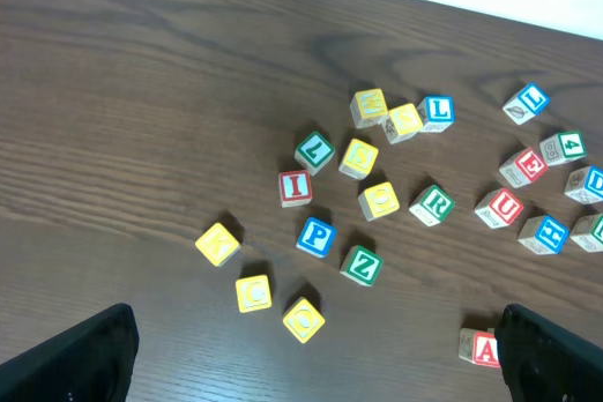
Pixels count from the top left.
**Question:** Estimate depth: the yellow block at [216, 244]. [m]
**Answer:** 0.352 meters

**Question:** Does the yellow block at [216, 244] fit in 0.02 meters of space side to side? Write 1 for yes and 0 for no.
**Answer:** 0

